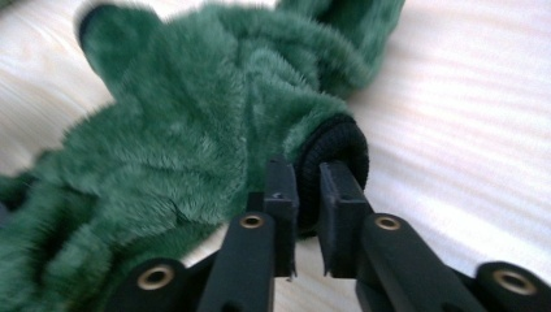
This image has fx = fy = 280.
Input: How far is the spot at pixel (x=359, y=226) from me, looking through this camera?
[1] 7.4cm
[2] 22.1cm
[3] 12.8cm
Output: 1
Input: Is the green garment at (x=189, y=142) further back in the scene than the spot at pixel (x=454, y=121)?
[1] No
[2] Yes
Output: 1
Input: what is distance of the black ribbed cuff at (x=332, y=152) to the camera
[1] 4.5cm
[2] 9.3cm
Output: 2
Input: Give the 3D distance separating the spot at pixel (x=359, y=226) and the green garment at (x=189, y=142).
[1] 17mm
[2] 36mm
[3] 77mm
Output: 3
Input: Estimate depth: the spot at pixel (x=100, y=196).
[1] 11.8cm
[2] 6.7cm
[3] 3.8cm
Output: 1
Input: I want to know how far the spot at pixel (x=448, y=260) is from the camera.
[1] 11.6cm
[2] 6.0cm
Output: 1
